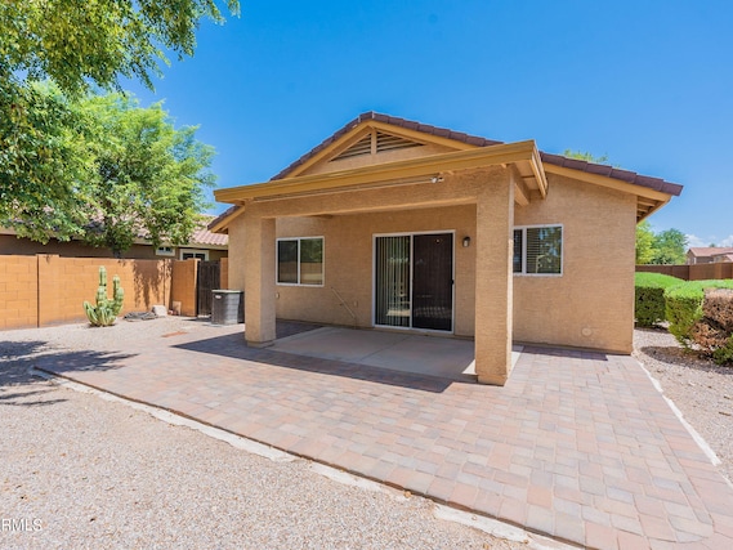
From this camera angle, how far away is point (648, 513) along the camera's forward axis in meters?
2.50

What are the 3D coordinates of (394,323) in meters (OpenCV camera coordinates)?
(0.75, 1.31, 9.36)

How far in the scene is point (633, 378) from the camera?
560 cm

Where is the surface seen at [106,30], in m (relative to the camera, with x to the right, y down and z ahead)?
(-3.86, -3.63, 5.11)

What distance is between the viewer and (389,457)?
3180 mm

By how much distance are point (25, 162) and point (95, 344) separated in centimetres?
481

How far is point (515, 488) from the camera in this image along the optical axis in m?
2.75

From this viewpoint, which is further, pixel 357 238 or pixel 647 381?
pixel 357 238

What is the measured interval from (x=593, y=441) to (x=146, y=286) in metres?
13.8

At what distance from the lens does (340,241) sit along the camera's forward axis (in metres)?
9.98

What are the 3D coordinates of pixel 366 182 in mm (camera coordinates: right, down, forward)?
(-4, -1562, 5863)

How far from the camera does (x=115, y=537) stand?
2.26m

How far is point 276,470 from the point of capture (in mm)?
3043

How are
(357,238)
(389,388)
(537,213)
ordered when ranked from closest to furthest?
1. (389,388)
2. (537,213)
3. (357,238)

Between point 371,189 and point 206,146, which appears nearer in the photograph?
point 371,189

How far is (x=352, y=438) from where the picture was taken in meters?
3.54

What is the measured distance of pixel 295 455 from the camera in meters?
3.28

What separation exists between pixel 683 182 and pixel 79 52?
10.2 meters

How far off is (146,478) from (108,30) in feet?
20.1

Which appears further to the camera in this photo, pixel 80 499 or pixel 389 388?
pixel 389 388

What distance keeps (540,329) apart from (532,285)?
96 cm

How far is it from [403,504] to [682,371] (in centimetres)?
633

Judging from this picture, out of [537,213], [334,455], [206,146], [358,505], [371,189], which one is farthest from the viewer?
[206,146]
